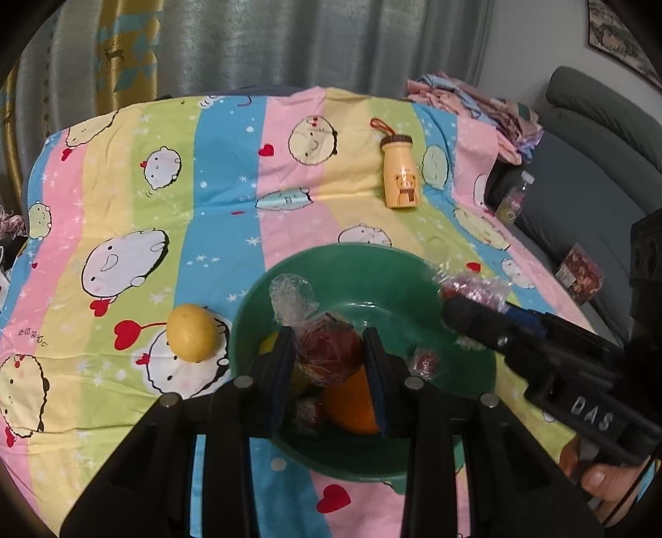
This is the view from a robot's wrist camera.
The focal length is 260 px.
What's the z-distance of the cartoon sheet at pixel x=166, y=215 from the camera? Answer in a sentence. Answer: It's roughly 380 mm from the lens.
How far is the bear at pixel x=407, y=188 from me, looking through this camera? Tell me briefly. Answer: Somewhere near 429 mm.
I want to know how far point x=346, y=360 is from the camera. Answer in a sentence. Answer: The depth is 105 mm.
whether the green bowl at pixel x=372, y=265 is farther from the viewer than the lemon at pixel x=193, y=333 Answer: yes
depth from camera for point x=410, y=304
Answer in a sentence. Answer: It's 258 mm away.
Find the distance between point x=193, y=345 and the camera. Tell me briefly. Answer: 196 mm or so.
